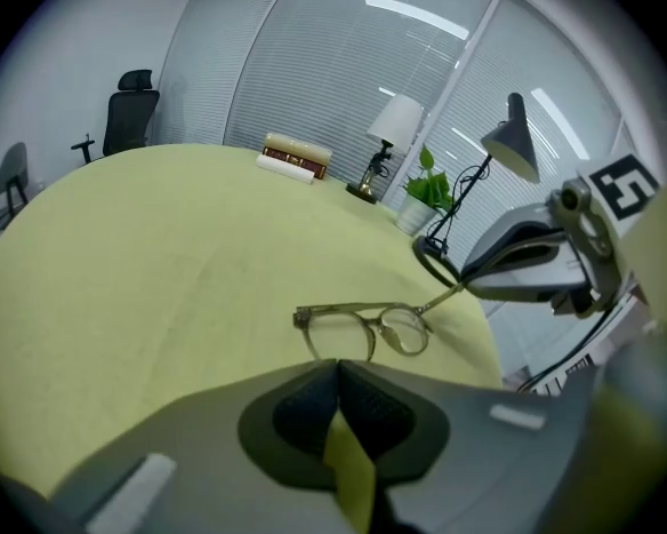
depth reading for the point at <176, 337>: 8.0 centimeters
the point at <226, 225> observed depth: 18.1 centimeters
camera-nearest of the point at <407, 157> and the point at <305, 294>: the point at <305, 294>
the point at <303, 226> depth from viewpoint: 24.9 centimeters
range to the point at <417, 229>: 47.3 centimeters
